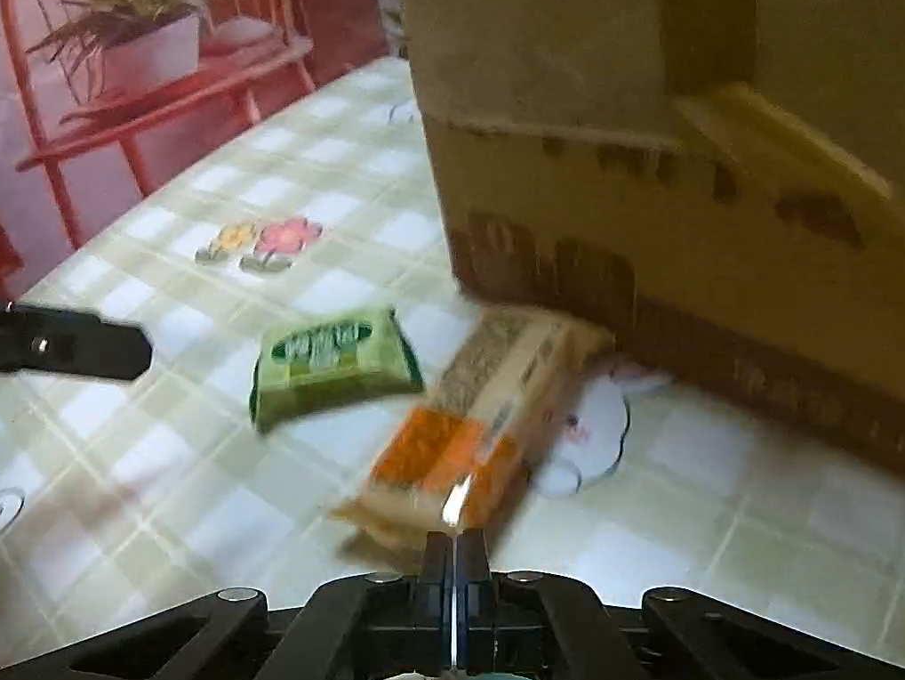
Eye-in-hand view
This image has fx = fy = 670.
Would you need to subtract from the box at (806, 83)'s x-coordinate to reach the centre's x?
Yes.
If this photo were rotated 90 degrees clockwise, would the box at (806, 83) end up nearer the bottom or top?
Bottom.
